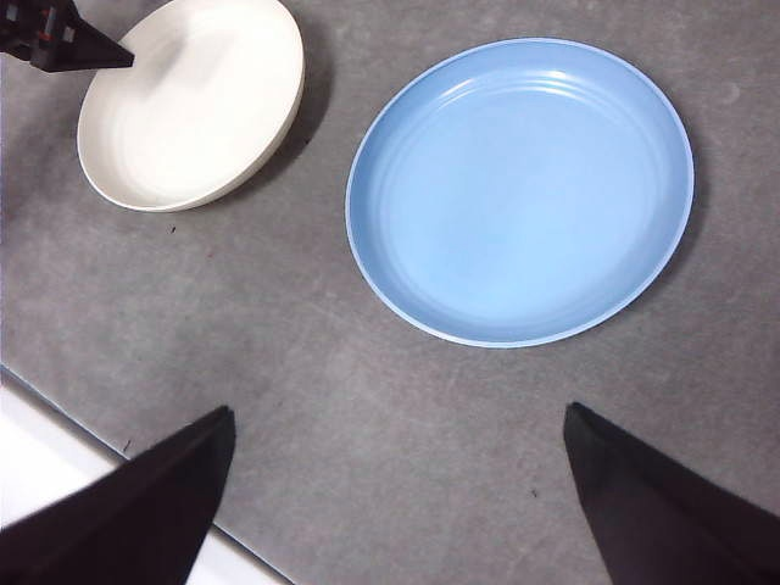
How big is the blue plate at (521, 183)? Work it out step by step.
Physical size: about 20.0 cm
Edge pixels: (347, 193), (692, 193)
Size in the image = 692 - 347 = 345 px
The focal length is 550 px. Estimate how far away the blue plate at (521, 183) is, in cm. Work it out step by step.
Depth = focal length * physical size / size in the image = 550 * 20.0 / 345 = 31.9 cm
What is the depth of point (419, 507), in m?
0.30
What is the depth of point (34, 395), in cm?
40.9
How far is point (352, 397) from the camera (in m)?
0.34
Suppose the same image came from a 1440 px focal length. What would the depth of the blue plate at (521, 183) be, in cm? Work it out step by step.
Depth = focal length * physical size / size in the image = 1440 * 20.0 / 345 = 83.5 cm
